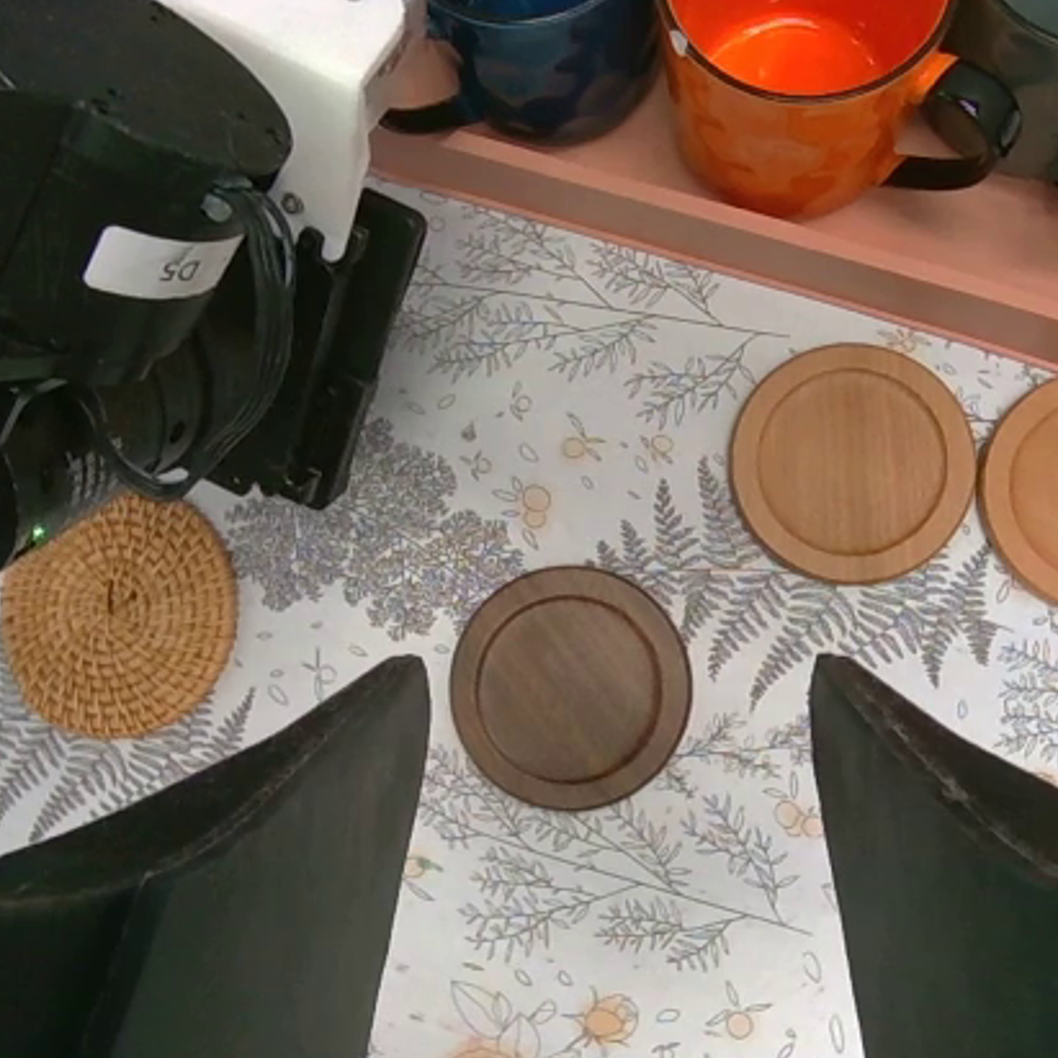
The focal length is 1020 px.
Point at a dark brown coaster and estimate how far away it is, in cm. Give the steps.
Pixel: (570, 686)
Opposite edges: (485, 603), (656, 774)
Apparent size = √((656 - 485)² + (774 - 603)²) = 242 px
True size ≈ 8.9 cm
Depth = focal length × true size / apparent size = 1020 × 8.9 / 242 = 37.5 cm
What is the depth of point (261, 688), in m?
0.390
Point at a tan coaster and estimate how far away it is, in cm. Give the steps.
Pixel: (119, 613)
Opposite edges: (15, 676), (232, 567)
Apparent size = √((232 - 15)² + (676 - 567)²) = 243 px
True size ≈ 9.7 cm
Depth = focal length × true size / apparent size = 1020 × 9.7 / 243 = 40.7 cm
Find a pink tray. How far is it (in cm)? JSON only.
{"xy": [994, 266], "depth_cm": 36.7}
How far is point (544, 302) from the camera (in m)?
0.396
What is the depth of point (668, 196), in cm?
35.8
